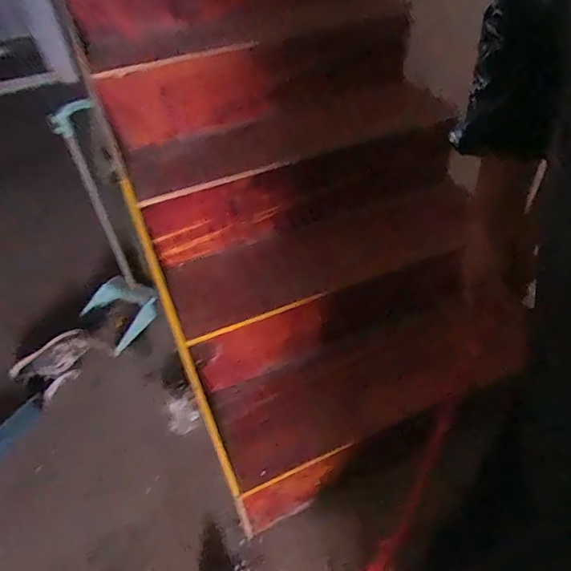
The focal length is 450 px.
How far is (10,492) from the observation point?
119.5 centimetres

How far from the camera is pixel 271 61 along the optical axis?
1091 millimetres

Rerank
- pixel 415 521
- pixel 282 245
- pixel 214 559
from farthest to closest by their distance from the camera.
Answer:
pixel 282 245 > pixel 214 559 > pixel 415 521

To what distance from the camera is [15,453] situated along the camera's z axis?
4.213ft

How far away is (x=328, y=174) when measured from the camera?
45.69 inches

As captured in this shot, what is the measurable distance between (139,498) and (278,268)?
0.721 metres

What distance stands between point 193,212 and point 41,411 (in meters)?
0.825

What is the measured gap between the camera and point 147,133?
4.346 ft

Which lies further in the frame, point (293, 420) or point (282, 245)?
point (282, 245)

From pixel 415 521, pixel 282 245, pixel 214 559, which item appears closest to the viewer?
pixel 415 521

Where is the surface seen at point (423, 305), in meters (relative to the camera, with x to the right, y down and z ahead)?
(0.341, 0.049, 1.118)

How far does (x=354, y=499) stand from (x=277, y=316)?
48.4 centimetres

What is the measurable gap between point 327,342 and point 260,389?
202 millimetres

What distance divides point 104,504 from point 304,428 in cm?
58.0

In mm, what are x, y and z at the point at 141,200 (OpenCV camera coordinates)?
(-322, -189, 1008)

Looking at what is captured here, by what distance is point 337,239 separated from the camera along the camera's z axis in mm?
1290

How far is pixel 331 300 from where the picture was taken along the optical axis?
1088 millimetres

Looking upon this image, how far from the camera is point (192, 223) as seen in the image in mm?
1101

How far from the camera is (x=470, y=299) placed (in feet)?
3.624

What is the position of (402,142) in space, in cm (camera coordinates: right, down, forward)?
(31.9, -38.9, 122.4)

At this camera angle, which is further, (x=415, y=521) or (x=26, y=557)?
(x=26, y=557)

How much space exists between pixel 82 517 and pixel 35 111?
103.1cm

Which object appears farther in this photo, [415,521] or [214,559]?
[214,559]
